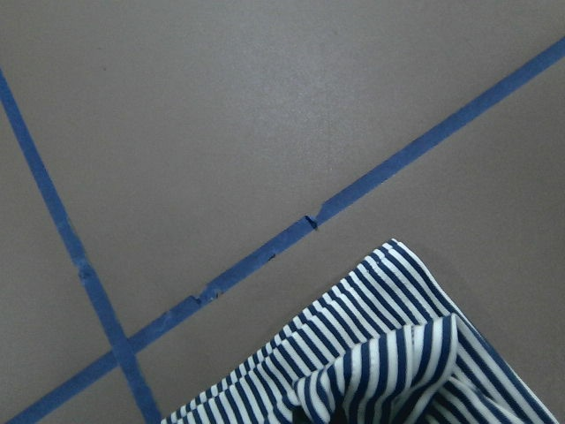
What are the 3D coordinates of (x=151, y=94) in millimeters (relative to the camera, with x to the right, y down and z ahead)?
(-92, -80, 284)

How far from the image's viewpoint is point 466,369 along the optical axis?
0.609ft

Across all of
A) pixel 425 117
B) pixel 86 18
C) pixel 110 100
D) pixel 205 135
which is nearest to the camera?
pixel 425 117

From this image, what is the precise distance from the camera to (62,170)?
0.276 meters

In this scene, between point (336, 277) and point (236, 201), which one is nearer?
point (336, 277)

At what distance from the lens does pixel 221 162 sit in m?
0.256

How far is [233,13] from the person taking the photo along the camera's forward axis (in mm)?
296

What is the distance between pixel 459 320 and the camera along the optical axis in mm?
192

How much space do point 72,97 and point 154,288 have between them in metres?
0.161

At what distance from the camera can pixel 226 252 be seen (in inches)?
9.29

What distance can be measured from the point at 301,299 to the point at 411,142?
0.362 ft

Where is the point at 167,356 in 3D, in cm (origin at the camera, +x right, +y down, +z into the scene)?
(-6.3, 7.9, 22.2)

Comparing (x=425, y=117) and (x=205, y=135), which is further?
(x=205, y=135)

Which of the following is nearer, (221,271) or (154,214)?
(221,271)

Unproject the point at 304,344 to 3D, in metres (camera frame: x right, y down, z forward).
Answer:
(0.010, 0.067, 0.202)

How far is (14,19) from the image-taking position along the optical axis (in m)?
0.335

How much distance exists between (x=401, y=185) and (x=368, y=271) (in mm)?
55

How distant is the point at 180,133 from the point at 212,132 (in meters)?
0.022

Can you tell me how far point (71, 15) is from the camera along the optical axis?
32.5 centimetres

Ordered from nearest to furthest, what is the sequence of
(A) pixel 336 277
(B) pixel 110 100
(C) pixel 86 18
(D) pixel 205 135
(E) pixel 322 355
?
(E) pixel 322 355, (A) pixel 336 277, (D) pixel 205 135, (B) pixel 110 100, (C) pixel 86 18

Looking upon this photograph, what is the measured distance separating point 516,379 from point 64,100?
1.076ft

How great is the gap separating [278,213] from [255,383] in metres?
0.092

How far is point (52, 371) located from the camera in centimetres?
23.0
